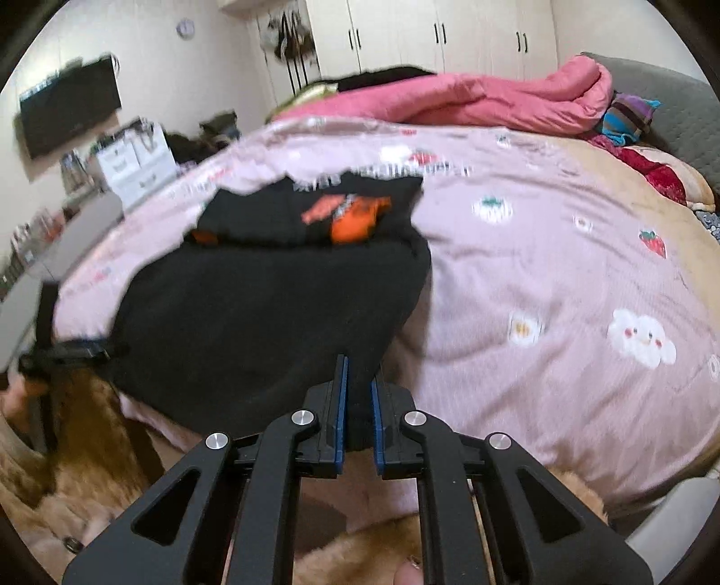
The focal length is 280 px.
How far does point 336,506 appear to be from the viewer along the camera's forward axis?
0.178 meters

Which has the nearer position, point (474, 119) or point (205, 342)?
point (205, 342)

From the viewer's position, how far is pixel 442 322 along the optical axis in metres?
0.205

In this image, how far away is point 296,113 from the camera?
3.126 feet

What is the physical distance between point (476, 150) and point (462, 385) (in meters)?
0.599

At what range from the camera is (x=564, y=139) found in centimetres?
74.5

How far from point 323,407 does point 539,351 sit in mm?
163

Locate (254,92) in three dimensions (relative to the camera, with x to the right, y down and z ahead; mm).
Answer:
(-1271, -2480, 2529)

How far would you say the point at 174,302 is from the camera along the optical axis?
0.279m

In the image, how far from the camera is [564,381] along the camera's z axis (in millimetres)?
145

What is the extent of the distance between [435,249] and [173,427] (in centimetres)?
33.7

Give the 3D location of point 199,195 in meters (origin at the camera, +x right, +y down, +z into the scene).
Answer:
(-0.408, -0.256, 0.593)

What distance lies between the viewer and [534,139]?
582mm

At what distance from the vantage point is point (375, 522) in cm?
14.4

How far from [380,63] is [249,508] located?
115.26 inches

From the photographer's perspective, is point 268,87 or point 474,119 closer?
point 474,119

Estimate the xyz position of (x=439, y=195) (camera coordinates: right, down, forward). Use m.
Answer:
(0.127, -0.155, 0.399)

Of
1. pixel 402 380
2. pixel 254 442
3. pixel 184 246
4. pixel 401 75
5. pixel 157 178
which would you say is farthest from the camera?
pixel 157 178

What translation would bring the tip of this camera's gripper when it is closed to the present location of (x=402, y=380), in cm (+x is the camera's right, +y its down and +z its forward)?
(2.9, 2.1, 5.1)

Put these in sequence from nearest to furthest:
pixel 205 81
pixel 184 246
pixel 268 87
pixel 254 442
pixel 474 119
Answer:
pixel 254 442, pixel 184 246, pixel 474 119, pixel 205 81, pixel 268 87

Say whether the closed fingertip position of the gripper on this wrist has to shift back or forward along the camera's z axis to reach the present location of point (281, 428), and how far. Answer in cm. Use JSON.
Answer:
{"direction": "back", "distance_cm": 5.8}

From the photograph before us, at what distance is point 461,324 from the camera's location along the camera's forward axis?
0.644ft

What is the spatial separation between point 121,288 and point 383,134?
785mm

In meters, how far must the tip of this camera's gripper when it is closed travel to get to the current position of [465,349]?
0.094

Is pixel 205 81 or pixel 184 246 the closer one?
pixel 184 246

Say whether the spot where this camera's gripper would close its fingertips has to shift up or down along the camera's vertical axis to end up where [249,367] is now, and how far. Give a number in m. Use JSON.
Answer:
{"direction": "down", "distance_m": 0.024}

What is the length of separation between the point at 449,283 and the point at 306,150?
2.082 feet
